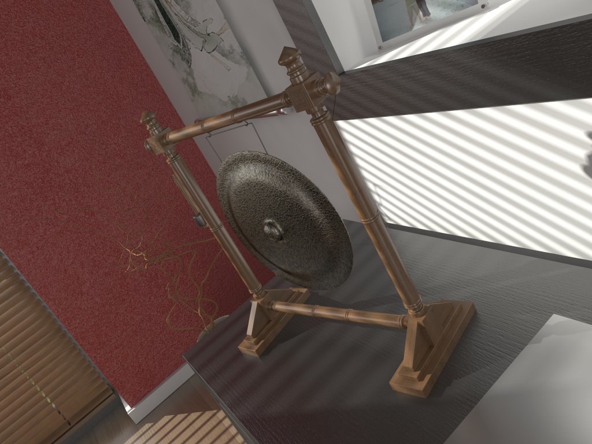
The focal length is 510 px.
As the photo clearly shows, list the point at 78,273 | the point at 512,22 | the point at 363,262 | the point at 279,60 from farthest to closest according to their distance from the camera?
the point at 78,273, the point at 363,262, the point at 512,22, the point at 279,60

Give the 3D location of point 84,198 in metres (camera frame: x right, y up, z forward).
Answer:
(-0.81, 0.09, 1.96)

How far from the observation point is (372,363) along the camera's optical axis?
0.84 m

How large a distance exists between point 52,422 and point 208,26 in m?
1.78

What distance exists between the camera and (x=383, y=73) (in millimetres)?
931

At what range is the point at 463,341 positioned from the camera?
0.78 m

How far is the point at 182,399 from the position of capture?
2.13 metres

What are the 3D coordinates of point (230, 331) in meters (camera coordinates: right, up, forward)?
(-0.15, -0.24, 1.15)

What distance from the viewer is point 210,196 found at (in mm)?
2209

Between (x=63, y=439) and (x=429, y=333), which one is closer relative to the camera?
(x=429, y=333)

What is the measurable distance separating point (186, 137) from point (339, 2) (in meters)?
0.44

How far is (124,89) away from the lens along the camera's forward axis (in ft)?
6.50

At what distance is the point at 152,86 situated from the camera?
2.03 m

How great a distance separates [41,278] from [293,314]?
1.27 meters

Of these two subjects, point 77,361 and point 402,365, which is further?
point 77,361

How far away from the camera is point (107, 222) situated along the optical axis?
201 cm

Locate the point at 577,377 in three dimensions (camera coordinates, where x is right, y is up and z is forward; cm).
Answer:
(35, -19, 64)

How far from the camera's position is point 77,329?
2.00m

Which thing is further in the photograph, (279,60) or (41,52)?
(41,52)

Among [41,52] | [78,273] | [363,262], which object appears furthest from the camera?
[78,273]

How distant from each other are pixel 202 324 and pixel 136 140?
84cm

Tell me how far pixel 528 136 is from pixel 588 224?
0.17 m

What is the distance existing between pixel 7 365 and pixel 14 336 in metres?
0.13
